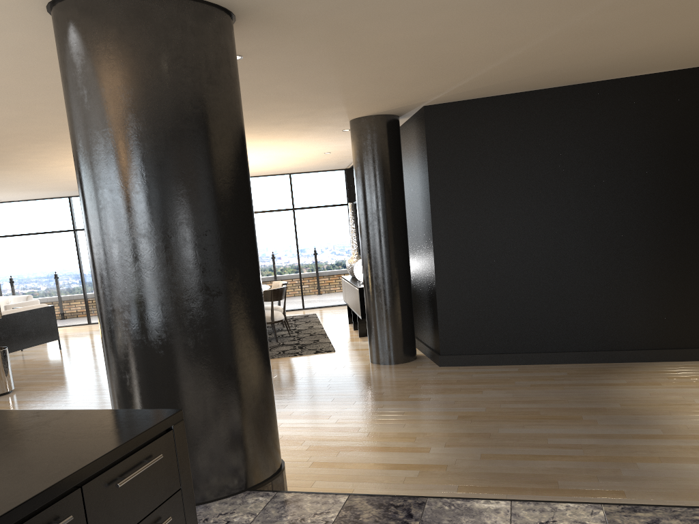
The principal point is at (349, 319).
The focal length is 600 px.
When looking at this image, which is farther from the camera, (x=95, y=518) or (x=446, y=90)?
(x=446, y=90)

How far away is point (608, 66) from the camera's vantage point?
514 cm

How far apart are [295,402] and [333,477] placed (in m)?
1.84

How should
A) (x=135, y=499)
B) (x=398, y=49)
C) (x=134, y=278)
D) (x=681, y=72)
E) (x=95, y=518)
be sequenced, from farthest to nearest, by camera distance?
(x=681, y=72)
(x=398, y=49)
(x=134, y=278)
(x=135, y=499)
(x=95, y=518)

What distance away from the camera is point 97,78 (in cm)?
280

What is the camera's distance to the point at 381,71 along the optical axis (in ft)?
15.2

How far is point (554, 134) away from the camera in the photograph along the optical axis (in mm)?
5866

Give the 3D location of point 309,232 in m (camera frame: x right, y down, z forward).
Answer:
(-0.80, -1.76, 12.14)

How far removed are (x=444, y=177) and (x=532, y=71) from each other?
140 centimetres

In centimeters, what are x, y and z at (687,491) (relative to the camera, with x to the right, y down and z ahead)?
(184, 94, 328)

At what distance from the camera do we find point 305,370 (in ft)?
22.7

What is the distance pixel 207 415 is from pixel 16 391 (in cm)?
520

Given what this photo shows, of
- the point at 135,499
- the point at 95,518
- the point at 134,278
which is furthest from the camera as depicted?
the point at 134,278

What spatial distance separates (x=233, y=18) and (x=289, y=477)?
9.02 ft

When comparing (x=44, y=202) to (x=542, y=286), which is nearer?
(x=542, y=286)

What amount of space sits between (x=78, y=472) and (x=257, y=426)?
6.24 feet

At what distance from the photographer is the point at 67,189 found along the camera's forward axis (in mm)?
11178

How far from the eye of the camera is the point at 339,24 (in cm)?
347

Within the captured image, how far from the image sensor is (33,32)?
3170 mm

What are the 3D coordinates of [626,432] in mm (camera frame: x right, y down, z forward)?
(1926, 788, 4192)

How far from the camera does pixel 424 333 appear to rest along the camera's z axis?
7.17m

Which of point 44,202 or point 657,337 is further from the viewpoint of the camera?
point 44,202

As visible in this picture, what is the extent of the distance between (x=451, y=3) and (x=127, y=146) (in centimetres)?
190
